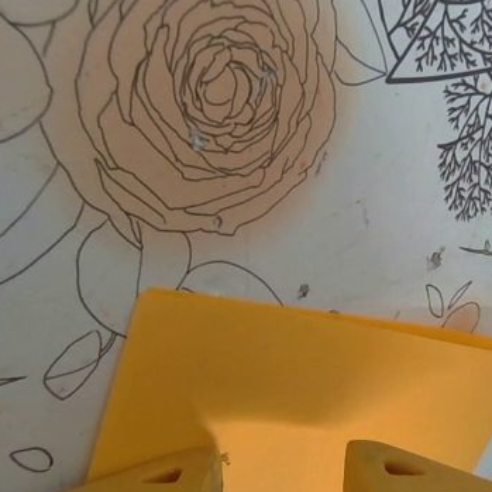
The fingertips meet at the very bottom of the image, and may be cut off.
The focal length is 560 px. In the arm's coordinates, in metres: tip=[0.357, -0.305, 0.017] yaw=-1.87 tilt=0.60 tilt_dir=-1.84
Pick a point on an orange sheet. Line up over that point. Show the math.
Orange sheet: pixel (278, 384)
Spot straight below the gripper: (267, 455)
Error right in the image ≈ 0.003 m
Error up in the image ≈ 0.014 m
Image right, in the arm's axes = (cos(yaw), sin(yaw)) = (cos(-1.87), sin(-1.87)) = (-0.295, -0.956)
Image up, in the arm's axes = (-sin(yaw), cos(yaw)) = (0.956, -0.295)
Move = error right × image right + error up × image up = 0.003 × (-0.295, -0.956) + 0.014 × (0.956, -0.295) = (0.012, -0.007) m
New position = tip + move = (0.357, -0.305) + (0.012, -0.007) = (0.369, -0.312) m
Length of the move = √(0.012² + (-0.007)²) = 0.014 m
Lined up already (within 0.02 m)? 0.014 < 0.02, so yes
